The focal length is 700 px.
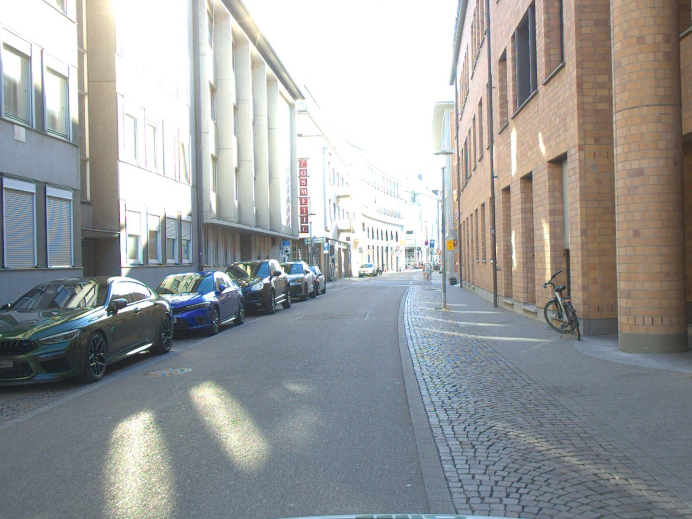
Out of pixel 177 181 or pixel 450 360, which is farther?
pixel 177 181

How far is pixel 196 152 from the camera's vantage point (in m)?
25.7

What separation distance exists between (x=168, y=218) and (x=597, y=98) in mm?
14187

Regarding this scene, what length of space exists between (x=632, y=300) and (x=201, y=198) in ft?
60.3

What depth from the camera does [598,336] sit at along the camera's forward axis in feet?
41.1

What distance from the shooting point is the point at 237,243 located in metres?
33.2

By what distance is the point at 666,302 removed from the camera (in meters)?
9.94

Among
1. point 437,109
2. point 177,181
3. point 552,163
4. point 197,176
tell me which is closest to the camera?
point 552,163

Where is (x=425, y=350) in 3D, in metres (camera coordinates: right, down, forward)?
(1.36, 1.48, 11.86)

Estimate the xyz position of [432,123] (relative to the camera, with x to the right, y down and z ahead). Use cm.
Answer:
(806, -1203, 6448)

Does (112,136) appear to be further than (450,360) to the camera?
Yes

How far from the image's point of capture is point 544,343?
39.5 feet

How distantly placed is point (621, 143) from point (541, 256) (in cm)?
594

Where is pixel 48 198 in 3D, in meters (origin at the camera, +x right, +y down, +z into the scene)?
(-6.22, -1.22, 14.88)

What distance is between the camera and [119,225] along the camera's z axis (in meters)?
18.8

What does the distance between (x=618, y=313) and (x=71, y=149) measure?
12.2m

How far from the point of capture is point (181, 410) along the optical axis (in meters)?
7.34

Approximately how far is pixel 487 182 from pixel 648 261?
48.2 feet

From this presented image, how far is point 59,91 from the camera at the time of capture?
53.1 feet

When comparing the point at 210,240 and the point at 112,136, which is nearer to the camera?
the point at 112,136

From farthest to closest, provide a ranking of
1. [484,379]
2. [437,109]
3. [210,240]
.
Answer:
[437,109]
[210,240]
[484,379]

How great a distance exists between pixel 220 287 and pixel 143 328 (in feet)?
16.8

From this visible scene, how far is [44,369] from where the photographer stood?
9138 millimetres
